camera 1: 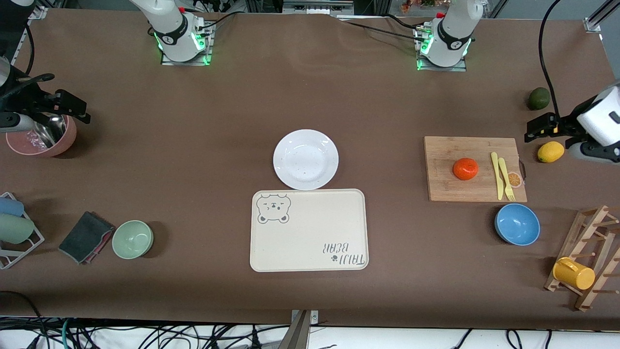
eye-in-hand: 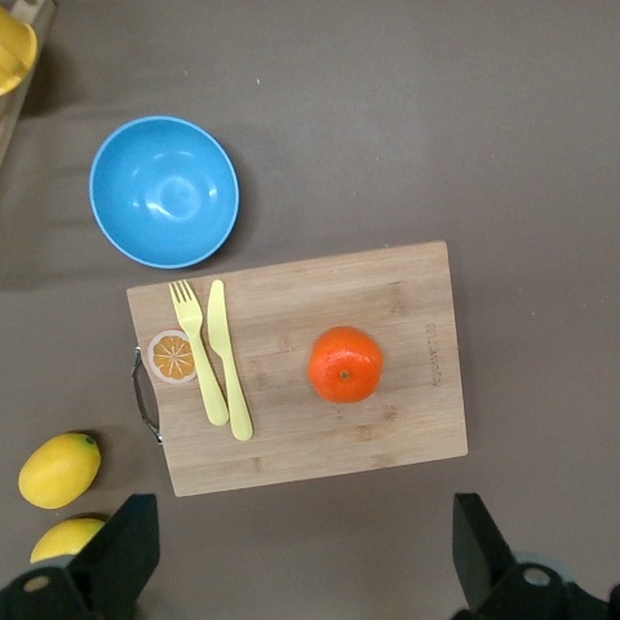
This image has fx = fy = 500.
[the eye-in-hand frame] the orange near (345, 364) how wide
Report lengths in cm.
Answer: 6.9
